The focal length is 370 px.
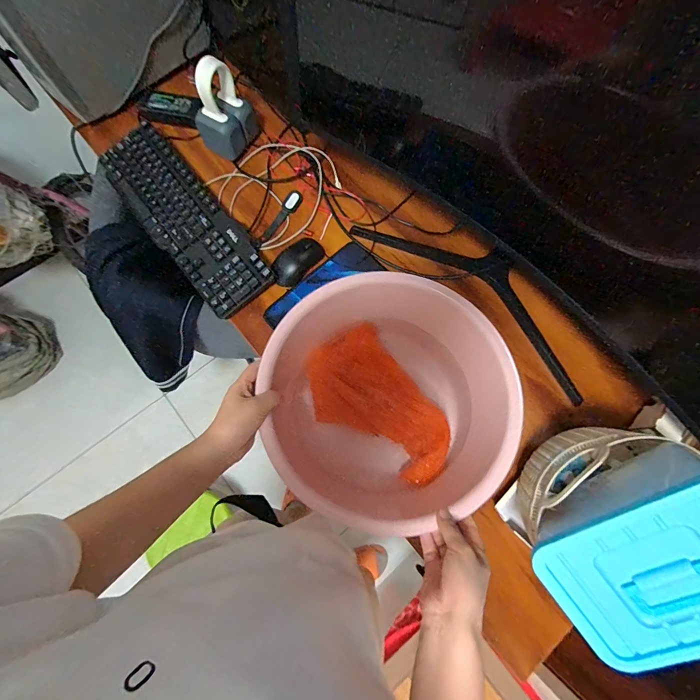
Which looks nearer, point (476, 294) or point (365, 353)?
point (365, 353)

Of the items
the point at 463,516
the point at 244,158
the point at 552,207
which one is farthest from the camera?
the point at 244,158

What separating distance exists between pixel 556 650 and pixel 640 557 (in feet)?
0.854

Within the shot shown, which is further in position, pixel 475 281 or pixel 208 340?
pixel 208 340

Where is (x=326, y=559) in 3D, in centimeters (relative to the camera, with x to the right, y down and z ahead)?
(-2.9, 26.6, 46.6)

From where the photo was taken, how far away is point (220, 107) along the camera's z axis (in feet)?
2.291

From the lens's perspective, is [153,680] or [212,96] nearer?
[153,680]

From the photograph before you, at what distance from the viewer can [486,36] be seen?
2.184 feet

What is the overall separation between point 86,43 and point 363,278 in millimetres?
771

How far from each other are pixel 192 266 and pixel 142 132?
331mm

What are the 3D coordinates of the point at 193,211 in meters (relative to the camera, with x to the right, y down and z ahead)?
(-0.302, -0.266, 0.706)

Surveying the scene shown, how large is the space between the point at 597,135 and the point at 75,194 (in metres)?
1.616

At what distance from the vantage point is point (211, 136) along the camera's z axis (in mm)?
727

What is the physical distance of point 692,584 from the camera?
36.8 cm

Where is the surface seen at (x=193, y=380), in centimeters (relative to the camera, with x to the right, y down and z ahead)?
(-65.2, 12.6, 153.2)

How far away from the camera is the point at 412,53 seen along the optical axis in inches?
28.86

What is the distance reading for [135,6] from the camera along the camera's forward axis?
0.796 meters

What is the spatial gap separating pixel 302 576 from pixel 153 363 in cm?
67.1

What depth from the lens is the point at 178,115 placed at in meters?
0.784

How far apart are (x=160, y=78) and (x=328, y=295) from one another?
70.5cm

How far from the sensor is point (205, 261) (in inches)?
26.93

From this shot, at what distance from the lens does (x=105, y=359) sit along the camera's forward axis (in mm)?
1585

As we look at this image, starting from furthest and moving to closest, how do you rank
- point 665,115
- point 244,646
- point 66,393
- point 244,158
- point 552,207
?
point 66,393
point 244,158
point 552,207
point 665,115
point 244,646
